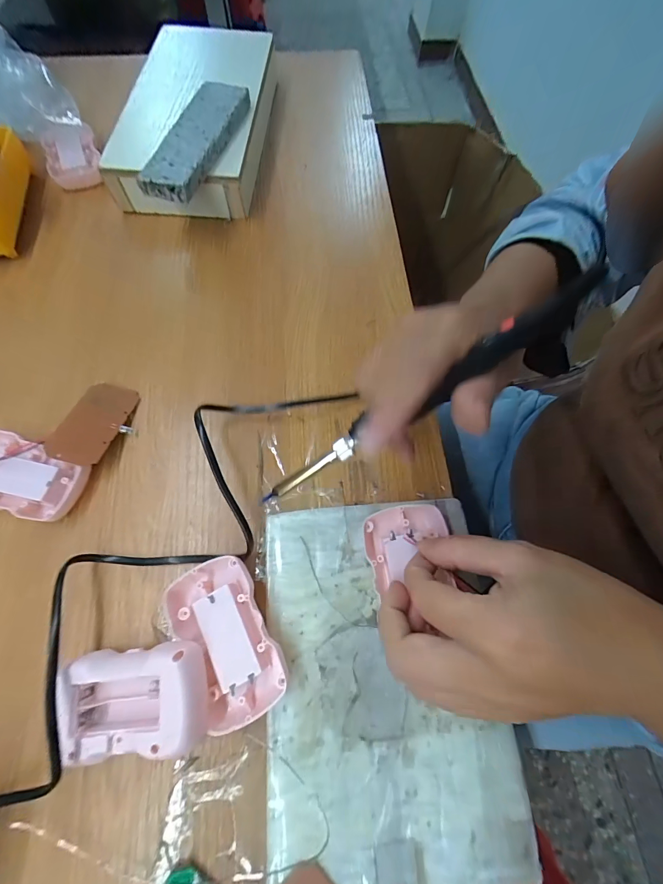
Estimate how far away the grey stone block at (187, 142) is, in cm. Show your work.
Edges: (236, 85), (157, 198)
Real size across the view ≈ 12.8 cm
Size in the image = √((236 − 157)² + (198 − 85)²) = 138 px
Focal length ≈ 360 px
Distance = focal length × real size ÷ size in the image = 360 × 12.8 ÷ 138 = 33.4 cm
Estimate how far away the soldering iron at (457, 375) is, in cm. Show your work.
Edges: (262, 500), (599, 283)
Real size across the view ≈ 21.1 cm
Size in the image = √((599 − 262)² + (500 − 283)²) = 401 px
Distance = focal length × real size ÷ size in the image = 360 × 21.1 ÷ 401 = 18.9 cm
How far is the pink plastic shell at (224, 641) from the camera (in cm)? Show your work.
Edges: (195, 566), (254, 722)
Real size across the view ≈ 10.1 cm
Size in the image = √((254 − 195)² + (722 − 566)²) = 167 px
Distance = focal length × real size ÷ size in the image = 360 × 10.1 ÷ 167 = 21.8 cm
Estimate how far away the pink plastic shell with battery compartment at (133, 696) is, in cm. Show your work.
Edges: (56, 704), (208, 704)
Real size across the view ≈ 8.5 cm
Size in the image = 208 − 56 = 152 px
Distance = focal length × real size ÷ size in the image = 360 × 8.5 ÷ 152 = 20.1 cm
